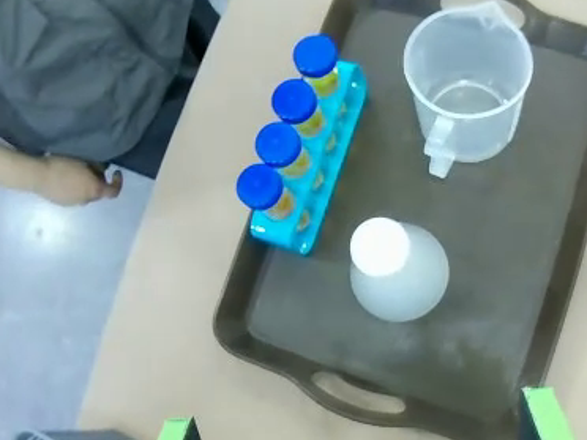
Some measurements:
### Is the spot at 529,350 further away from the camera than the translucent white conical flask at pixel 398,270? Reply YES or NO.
YES

